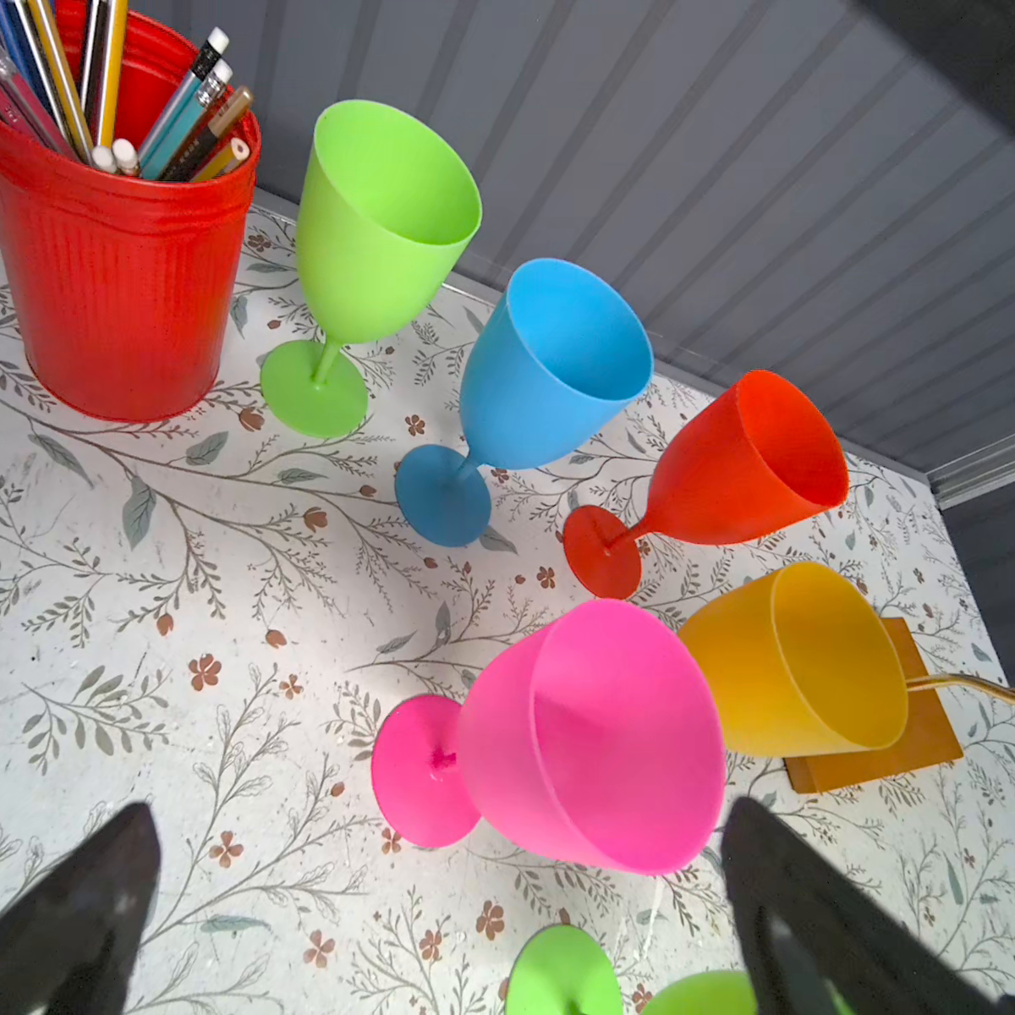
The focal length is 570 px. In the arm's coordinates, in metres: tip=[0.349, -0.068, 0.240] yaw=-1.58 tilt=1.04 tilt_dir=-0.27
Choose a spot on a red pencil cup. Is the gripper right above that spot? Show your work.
Red pencil cup: at (119, 251)
Spot straight below the gripper: (246, 853)
Offset right in the picture ≈ -0.099 m
Offset up in the picture ≈ 0.201 m
Picture right, in the arm's axes = (cos(yaw), sin(yaw)) = (cos(-1.58), sin(-1.58)) = (-0.009, -1.000)
Picture up, in the arm's axes = (-sin(yaw), cos(yaw)) = (1.000, -0.009)
Move = offset right × picture right + offset up × picture up = -0.099 × (-0.009, -1.000) + 0.201 × (1.000, -0.009) = (0.202, 0.097) m
Target = tip + move = (0.349, -0.068) + (0.202, 0.097) = (0.551, 0.029) m
Length of the move = √(0.202² + 0.097²) = 0.224 m
Lined up (within 0.02 m)? 0.224 ≥ 0.02, so no
